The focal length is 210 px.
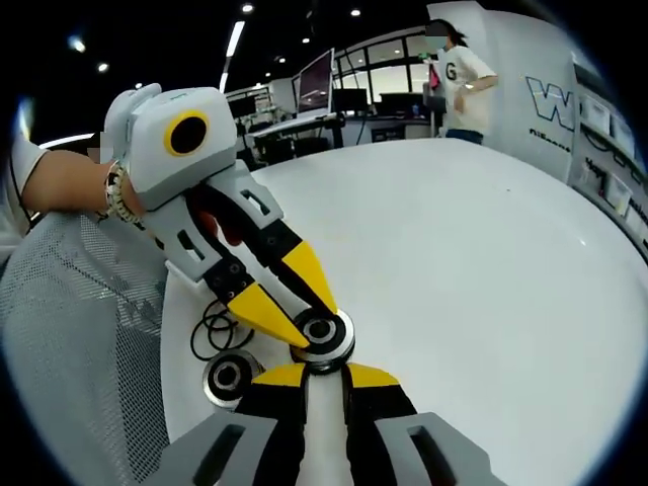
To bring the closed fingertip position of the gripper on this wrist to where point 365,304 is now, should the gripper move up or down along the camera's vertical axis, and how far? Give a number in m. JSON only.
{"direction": "up", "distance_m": 0.025}

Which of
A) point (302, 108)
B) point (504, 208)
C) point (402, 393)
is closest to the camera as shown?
point (402, 393)

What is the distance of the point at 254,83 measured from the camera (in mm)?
3306

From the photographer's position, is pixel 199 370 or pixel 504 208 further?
pixel 504 208

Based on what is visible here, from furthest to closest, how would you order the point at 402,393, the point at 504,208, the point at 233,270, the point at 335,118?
1. the point at 335,118
2. the point at 504,208
3. the point at 233,270
4. the point at 402,393

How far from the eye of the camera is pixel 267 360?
0.131 metres

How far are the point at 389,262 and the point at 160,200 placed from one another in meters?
0.183

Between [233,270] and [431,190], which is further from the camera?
[431,190]

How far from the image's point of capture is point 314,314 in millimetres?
134

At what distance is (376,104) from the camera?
2.030 metres

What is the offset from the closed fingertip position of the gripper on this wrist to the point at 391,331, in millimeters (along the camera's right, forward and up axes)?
(41, 13, 10)

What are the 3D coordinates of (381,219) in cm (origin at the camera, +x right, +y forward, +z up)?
(6.4, 24.4, 4.4)

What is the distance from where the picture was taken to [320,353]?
11.5 cm

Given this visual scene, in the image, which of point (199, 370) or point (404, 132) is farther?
point (404, 132)

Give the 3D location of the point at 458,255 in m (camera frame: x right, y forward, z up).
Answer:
(0.129, 0.183, 0.001)

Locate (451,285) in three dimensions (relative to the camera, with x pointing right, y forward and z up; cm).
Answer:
(10.5, 15.9, -2.4)

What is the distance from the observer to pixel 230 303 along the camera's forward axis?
104 millimetres

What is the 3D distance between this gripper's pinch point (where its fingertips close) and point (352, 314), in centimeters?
3.7

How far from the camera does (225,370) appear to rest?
11.0 cm

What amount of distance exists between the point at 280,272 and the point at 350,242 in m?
0.105

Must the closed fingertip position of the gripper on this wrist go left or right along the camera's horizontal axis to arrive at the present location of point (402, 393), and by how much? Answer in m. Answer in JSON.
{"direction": "right", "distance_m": 0.027}

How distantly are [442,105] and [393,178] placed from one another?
2122 millimetres

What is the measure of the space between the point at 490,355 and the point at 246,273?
0.170 metres

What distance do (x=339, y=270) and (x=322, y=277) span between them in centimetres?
6.2

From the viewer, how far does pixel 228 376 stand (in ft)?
0.350

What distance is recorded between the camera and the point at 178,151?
8.2cm

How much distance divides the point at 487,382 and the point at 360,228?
7.63 inches
